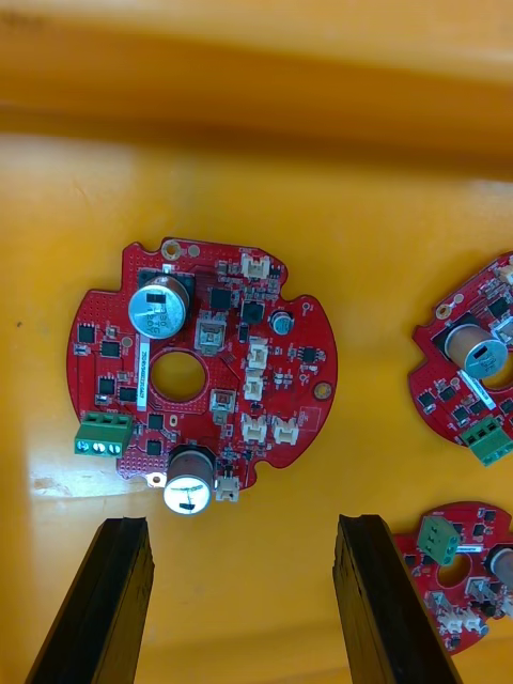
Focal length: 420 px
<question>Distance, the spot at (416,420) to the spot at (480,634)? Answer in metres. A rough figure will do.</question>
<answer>0.13 meters.</answer>
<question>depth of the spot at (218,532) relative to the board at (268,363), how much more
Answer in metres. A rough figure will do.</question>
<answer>0.04 meters.</answer>
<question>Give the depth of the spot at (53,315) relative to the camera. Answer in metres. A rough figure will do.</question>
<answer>0.14 meters.</answer>
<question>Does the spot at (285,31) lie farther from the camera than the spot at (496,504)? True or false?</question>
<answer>False.</answer>
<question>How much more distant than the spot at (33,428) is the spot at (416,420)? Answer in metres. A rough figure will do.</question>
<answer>0.03 meters.</answer>
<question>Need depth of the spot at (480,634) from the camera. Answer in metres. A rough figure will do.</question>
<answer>0.22 meters.</answer>
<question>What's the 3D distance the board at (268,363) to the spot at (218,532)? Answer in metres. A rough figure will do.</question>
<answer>0.09 meters.</answer>
